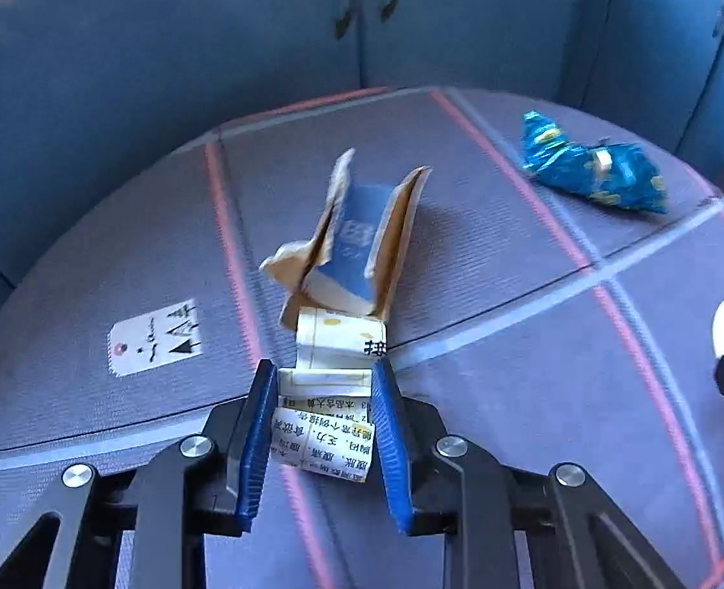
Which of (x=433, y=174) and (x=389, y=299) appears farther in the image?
(x=433, y=174)

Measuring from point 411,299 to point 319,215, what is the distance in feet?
0.20

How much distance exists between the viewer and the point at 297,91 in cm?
31.0

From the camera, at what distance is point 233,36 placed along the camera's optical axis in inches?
8.95

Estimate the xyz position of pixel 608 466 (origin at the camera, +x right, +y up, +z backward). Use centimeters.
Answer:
(9.5, -6.5, -11.9)

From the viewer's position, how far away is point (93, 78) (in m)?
0.17

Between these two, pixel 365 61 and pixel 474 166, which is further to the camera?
pixel 365 61

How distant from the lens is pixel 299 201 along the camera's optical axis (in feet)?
0.61

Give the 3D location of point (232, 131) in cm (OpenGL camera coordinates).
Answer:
(-7.7, 9.9, -21.7)

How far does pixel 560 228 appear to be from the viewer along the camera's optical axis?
0.18 m

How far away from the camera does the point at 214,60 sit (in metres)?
0.23

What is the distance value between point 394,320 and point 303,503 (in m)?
0.07

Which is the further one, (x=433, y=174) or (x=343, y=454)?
(x=433, y=174)

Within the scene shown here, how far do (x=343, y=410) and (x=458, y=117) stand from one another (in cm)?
18.5

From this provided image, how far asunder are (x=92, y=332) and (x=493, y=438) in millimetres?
171

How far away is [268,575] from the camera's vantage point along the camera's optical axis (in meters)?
0.10

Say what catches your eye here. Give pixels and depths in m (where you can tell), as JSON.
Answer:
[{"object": "folded leaflet", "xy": [323, 433], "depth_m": 0.109}, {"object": "mat", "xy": [486, 381], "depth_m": 0.139}, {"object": "torn carton", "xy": [358, 246]}, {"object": "small tag", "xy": [155, 339], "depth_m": 0.147}]

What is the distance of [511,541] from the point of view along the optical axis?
54 mm
